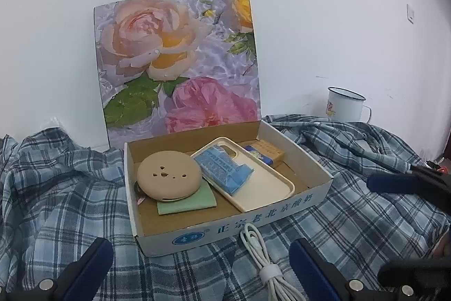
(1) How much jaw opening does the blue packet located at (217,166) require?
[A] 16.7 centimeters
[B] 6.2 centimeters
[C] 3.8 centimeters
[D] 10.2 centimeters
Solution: C
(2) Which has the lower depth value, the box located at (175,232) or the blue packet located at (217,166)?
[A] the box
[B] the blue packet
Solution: A
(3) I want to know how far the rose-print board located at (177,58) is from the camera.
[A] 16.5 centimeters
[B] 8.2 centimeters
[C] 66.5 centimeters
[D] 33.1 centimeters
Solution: D
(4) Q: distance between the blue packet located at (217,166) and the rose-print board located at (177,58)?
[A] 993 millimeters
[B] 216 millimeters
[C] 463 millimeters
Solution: B
